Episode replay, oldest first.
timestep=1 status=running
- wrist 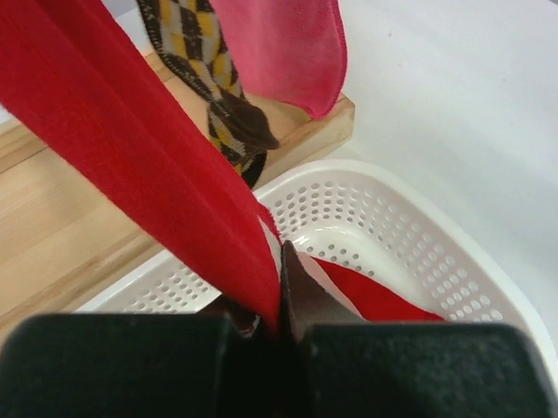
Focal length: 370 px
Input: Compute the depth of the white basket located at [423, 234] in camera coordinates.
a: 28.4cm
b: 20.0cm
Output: a
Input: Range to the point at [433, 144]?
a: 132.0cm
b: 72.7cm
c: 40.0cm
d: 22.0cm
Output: c
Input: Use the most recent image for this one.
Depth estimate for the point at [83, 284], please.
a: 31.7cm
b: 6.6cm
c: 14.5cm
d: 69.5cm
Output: a
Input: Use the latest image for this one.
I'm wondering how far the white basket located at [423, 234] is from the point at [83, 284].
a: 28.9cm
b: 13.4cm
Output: a
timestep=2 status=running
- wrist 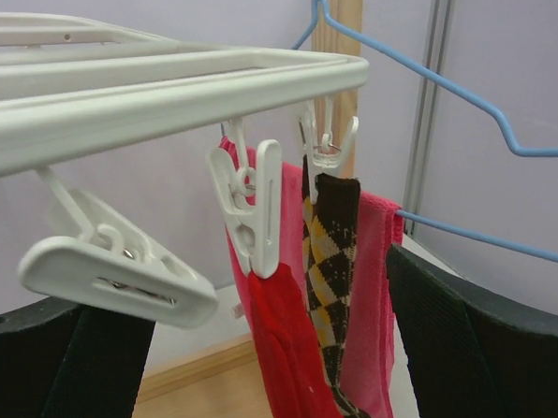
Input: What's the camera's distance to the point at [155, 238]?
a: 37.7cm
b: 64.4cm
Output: b
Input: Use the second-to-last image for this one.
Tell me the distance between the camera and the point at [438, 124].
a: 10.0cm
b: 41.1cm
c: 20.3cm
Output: b
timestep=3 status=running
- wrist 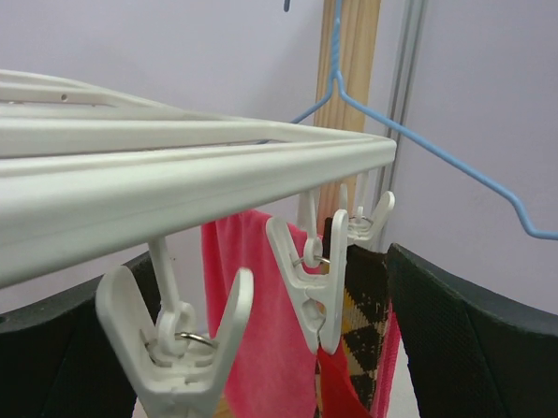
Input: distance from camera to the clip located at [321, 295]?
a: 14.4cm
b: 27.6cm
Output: a
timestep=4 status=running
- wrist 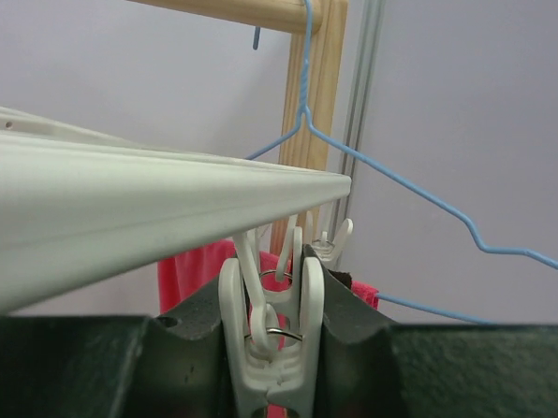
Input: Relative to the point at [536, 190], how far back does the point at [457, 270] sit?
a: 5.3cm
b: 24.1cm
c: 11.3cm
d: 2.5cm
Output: c
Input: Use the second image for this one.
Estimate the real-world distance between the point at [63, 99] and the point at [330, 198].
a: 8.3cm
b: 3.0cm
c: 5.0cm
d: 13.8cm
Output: d
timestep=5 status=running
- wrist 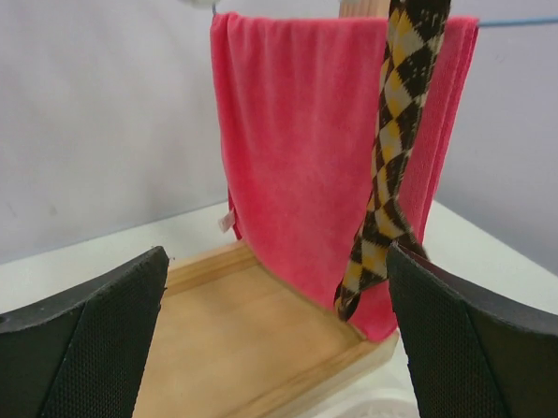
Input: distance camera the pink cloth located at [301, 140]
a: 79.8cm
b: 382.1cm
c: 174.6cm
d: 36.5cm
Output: d
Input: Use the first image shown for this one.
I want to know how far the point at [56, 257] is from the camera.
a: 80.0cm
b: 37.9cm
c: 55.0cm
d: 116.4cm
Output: b
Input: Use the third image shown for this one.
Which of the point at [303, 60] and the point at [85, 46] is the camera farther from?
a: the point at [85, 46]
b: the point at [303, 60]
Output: b
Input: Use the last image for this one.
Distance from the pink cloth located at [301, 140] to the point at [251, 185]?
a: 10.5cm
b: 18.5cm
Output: a
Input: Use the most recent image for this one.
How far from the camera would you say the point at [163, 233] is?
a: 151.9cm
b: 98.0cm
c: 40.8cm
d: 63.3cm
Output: d
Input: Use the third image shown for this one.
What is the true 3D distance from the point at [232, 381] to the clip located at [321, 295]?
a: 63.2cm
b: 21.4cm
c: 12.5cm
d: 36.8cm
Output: d
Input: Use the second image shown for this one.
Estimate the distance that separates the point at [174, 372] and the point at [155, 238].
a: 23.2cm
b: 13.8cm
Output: a
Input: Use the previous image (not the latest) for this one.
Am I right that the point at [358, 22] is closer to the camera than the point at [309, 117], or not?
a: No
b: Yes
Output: a
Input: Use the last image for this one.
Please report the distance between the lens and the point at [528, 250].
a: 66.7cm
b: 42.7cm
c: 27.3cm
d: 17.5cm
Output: a
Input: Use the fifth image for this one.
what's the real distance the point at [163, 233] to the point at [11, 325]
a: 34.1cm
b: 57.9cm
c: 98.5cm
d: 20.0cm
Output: b
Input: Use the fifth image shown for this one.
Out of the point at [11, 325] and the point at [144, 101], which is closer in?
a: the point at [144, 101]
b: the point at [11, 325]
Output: b
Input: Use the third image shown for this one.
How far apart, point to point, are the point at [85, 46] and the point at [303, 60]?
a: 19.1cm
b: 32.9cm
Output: b
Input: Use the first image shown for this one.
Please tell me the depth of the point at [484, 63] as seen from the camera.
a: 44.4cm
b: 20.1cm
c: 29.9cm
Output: a
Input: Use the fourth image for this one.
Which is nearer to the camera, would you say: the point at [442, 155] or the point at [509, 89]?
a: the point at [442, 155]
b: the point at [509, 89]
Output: b
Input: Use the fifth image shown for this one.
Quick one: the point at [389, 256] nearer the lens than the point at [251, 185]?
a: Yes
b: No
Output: a
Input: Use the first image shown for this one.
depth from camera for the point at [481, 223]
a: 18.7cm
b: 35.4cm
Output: b
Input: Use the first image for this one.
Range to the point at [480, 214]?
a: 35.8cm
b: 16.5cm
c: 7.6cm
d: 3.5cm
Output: a
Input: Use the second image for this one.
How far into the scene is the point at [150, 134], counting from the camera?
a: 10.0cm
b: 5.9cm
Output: a
